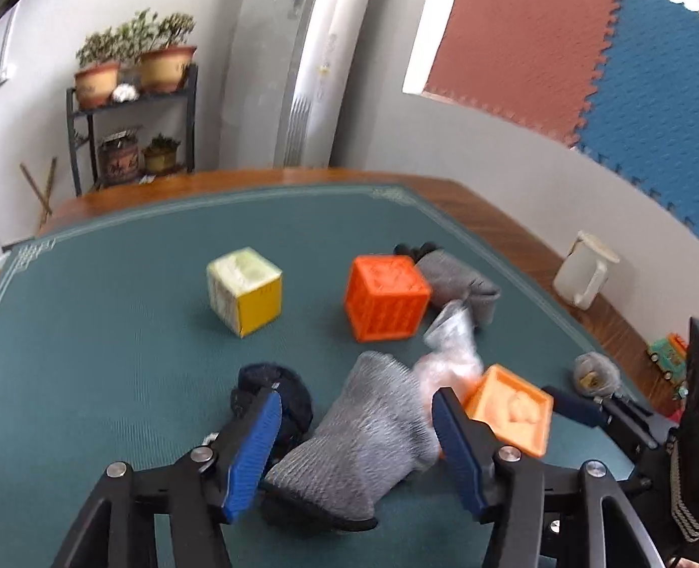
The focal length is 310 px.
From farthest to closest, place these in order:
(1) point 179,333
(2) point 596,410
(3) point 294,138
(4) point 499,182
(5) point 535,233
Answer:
(3) point 294,138
(4) point 499,182
(5) point 535,233
(1) point 179,333
(2) point 596,410

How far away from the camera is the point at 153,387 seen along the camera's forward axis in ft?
0.60

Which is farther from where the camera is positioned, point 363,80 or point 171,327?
point 363,80

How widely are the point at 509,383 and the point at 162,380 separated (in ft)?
0.81

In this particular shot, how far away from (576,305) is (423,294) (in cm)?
32.4

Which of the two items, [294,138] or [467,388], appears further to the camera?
[294,138]

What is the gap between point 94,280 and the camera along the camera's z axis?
256mm

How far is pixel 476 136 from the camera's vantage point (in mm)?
718

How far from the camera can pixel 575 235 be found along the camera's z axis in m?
0.51

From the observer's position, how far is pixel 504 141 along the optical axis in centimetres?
64.2

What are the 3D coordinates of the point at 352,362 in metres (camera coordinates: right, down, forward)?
(0.003, 0.062, 0.239)

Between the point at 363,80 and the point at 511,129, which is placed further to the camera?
the point at 363,80

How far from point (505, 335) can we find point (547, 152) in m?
0.51

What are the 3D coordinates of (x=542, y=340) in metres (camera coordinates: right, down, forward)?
(0.224, 0.061, 0.304)

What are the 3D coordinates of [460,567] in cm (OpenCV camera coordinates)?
(6.6, 16.7, 11.7)

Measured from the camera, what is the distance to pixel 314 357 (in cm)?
23.7

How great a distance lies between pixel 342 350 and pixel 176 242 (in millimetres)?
248

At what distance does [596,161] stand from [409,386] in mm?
658

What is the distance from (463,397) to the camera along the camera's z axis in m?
0.19

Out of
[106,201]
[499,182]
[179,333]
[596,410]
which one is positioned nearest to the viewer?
[596,410]

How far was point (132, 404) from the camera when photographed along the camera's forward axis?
167 mm

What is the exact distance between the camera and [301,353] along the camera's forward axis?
0.780ft

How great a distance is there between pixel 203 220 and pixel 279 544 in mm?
381
